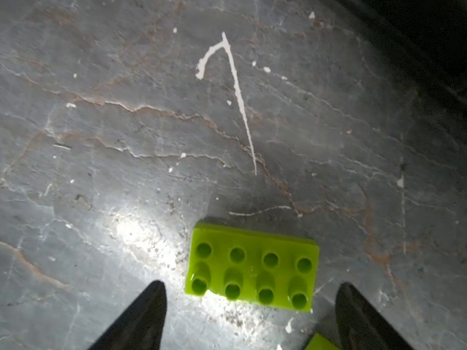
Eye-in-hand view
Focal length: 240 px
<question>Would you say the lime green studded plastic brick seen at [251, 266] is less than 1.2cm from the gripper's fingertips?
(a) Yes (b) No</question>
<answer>b</answer>
